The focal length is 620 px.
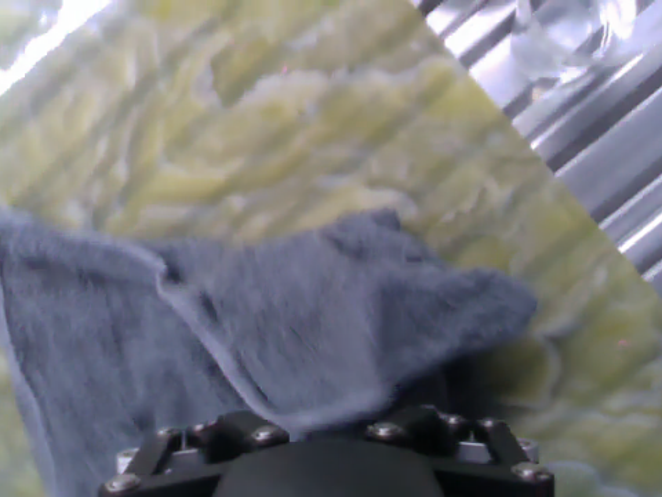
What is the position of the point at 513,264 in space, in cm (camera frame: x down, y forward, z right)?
(0.9, 37.2, 10.9)

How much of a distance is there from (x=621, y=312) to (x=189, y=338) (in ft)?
0.84

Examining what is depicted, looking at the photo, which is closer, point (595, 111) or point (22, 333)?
point (595, 111)

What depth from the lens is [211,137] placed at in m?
0.39

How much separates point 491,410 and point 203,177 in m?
0.23

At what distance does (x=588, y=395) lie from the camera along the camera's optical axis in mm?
372

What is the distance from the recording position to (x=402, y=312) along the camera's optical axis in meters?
0.29

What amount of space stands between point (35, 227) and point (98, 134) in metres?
0.07

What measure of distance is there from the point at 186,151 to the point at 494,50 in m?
0.20

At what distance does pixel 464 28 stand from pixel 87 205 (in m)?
0.26

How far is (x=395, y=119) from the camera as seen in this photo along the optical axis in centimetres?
37.5

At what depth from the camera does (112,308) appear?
0.39 m

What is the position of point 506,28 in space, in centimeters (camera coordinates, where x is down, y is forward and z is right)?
(-12.9, 36.5, 10.3)

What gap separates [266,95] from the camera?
383 mm

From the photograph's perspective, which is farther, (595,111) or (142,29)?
(142,29)

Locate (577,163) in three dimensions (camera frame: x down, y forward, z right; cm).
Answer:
(-5.0, 36.5, 14.5)

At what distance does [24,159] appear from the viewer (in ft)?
1.32

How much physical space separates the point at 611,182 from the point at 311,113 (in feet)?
0.60

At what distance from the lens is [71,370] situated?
15.22 inches

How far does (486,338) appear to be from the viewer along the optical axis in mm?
295
